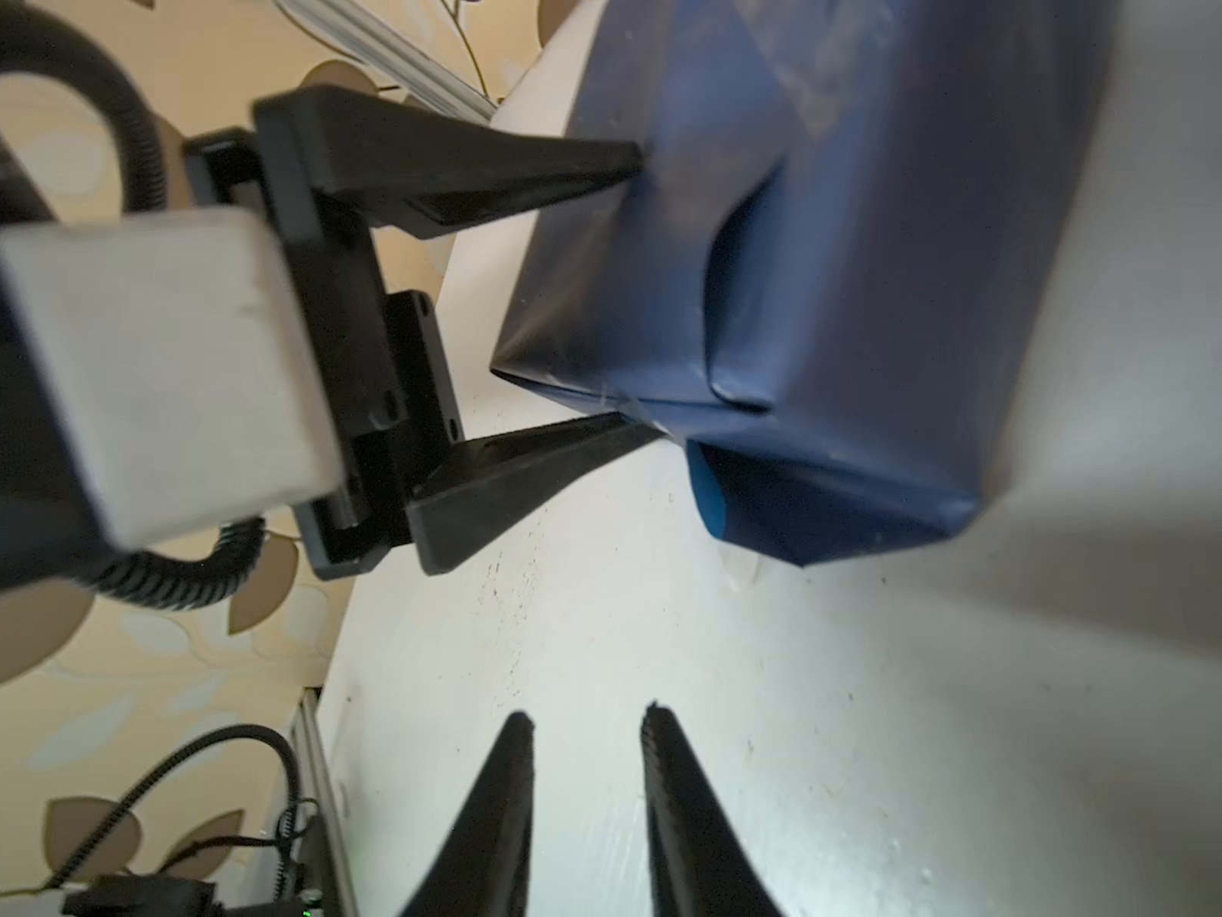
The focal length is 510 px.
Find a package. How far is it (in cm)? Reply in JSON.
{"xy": [828, 238], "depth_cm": 7.9}
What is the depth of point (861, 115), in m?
0.079
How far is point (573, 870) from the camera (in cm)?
18.4
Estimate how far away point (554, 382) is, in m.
0.141
